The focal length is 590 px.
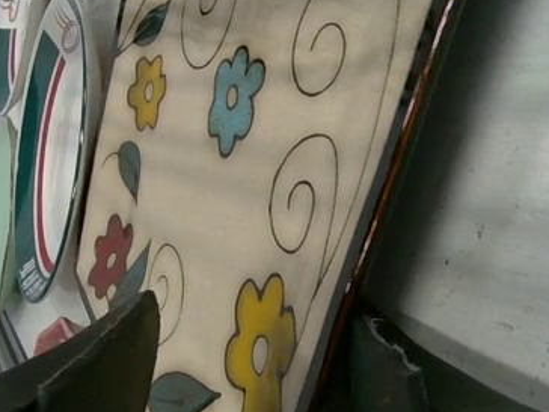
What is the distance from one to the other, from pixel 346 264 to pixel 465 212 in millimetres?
28

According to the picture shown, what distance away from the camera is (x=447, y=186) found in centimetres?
13.0

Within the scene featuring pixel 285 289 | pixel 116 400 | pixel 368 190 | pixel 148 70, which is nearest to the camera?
pixel 116 400

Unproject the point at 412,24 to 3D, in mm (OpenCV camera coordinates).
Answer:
(28, -36, 121)

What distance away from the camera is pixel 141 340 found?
0.125 m

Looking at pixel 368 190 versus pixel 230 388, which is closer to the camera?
pixel 368 190

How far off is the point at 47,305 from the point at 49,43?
18.9cm

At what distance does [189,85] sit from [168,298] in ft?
0.243

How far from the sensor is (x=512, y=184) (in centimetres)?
11.6

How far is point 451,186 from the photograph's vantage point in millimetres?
129

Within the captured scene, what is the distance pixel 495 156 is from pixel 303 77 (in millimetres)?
54

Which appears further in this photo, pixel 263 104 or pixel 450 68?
pixel 263 104

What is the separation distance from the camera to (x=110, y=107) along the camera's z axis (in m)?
0.273

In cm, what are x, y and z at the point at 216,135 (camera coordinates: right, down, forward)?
(-1.8, -2.2, 18.7)

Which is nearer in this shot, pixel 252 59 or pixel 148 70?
pixel 252 59

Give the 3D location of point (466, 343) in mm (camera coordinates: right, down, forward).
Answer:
(40, 28, 121)

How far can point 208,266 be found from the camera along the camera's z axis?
0.179 m

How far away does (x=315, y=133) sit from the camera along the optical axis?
14.5 centimetres

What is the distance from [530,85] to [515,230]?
0.092 feet

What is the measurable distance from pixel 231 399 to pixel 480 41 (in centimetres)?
10.8

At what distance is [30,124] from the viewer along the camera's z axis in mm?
454

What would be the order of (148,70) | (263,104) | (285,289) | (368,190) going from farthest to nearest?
(148,70)
(263,104)
(285,289)
(368,190)

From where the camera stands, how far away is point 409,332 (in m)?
0.135
